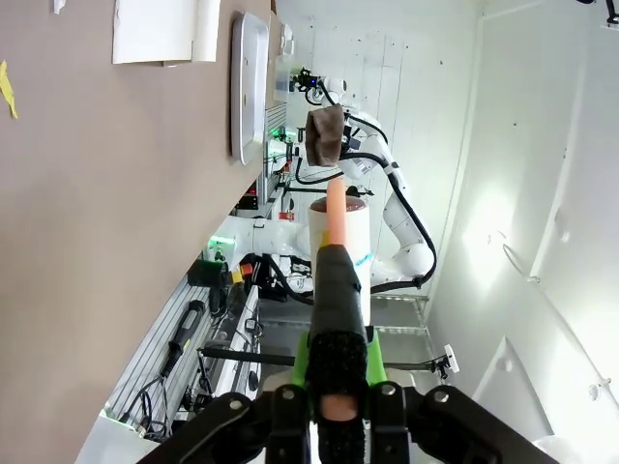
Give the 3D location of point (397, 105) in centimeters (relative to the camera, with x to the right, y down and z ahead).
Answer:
(96.0, -143.1, 355.1)

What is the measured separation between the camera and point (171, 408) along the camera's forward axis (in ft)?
2.49

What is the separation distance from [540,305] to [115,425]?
247.4 cm

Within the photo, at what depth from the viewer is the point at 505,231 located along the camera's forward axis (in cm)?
266.1

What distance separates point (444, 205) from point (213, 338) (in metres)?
3.46

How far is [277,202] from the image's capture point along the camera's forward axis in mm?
2422

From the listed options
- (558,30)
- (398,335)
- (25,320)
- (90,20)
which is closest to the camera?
(25,320)

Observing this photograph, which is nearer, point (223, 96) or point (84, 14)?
point (84, 14)

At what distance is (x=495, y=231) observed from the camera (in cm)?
284.4

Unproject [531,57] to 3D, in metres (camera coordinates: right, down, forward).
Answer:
(1.801, -1.461, 2.175)

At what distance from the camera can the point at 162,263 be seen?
1.551ft

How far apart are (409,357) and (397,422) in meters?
3.98

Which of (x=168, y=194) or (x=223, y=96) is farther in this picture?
(x=223, y=96)

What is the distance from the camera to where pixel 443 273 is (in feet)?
13.32

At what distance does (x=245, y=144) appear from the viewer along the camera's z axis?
35.30 inches

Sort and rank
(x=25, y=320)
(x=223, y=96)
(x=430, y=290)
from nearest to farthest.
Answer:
1. (x=25, y=320)
2. (x=223, y=96)
3. (x=430, y=290)

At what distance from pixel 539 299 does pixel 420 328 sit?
7.233 feet

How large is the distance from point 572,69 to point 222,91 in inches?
92.05

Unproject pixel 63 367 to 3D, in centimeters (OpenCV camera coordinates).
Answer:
(-22.3, 11.8, 24.6)

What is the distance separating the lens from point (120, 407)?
1.747ft

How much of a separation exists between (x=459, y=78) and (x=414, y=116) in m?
0.69

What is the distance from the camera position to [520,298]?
229.1 centimetres

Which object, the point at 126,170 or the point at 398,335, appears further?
the point at 398,335
